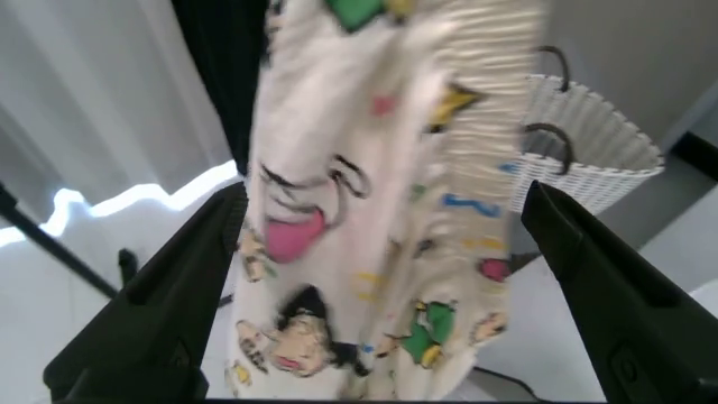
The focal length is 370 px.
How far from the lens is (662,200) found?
122.4 cm

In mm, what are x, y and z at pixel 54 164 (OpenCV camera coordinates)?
(-766, -109, 930)

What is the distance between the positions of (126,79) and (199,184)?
14.25 inches

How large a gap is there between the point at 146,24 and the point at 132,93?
174 millimetres

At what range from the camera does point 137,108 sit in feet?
3.044

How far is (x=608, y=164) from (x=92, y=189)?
1310mm

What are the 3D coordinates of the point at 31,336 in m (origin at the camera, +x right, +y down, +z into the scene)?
(-0.755, 0.301, 0.858)

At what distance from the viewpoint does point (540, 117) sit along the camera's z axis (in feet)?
2.965

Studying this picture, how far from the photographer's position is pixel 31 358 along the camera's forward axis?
830mm

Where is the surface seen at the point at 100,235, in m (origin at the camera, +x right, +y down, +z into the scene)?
(-0.712, 0.078, 1.023)

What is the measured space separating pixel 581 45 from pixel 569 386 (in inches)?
45.59

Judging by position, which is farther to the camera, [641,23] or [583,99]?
[641,23]

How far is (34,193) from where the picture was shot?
95.5cm

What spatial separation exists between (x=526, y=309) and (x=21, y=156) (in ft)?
4.356

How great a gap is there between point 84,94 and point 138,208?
34.8 cm

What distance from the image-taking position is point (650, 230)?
45.10 inches

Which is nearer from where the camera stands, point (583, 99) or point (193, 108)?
point (583, 99)

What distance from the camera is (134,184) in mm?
1079

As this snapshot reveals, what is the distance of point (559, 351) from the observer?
2.959 ft

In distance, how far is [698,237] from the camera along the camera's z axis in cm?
71.7

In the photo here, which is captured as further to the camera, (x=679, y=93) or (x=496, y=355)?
(x=679, y=93)
